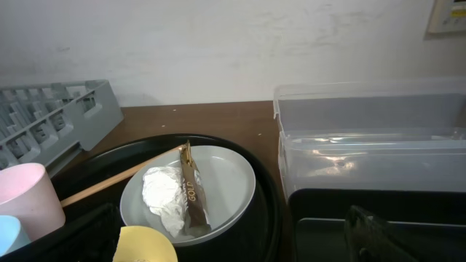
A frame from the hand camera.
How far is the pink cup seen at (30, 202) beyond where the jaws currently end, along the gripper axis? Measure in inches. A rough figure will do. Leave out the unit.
5
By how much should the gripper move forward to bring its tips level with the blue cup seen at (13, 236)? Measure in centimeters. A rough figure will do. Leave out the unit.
8
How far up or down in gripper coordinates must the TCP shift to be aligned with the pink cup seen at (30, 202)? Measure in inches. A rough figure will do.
4 down
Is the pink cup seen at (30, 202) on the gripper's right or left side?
left
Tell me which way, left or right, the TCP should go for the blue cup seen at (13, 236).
left
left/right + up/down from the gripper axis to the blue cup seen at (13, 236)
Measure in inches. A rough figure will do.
8 left / 4 down
